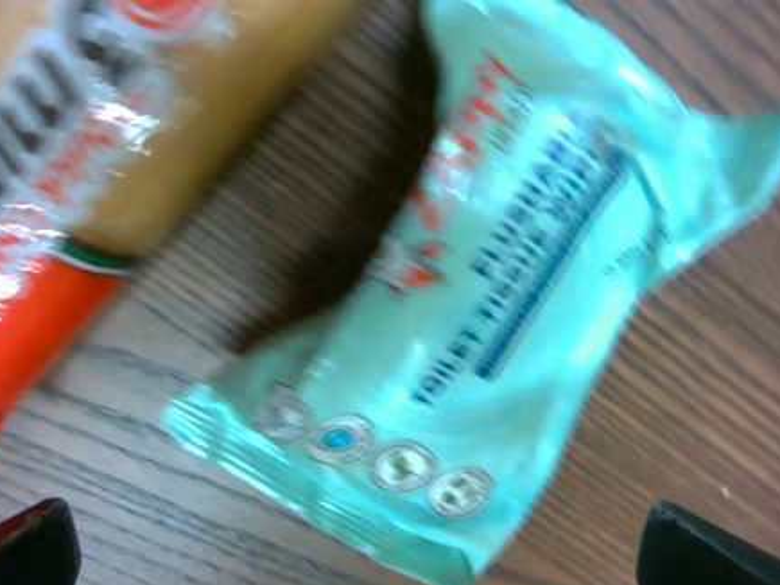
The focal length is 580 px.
Question: How deep is the mint-green plastic packet relative to the fingertips, in the gripper's pointing direction?
1) 7.4 cm
2) 3.7 cm
3) 1.9 cm
Answer: 3

Question: distance left right from fingers to the mint-green plastic packet?
Answer: right by 0.7 cm

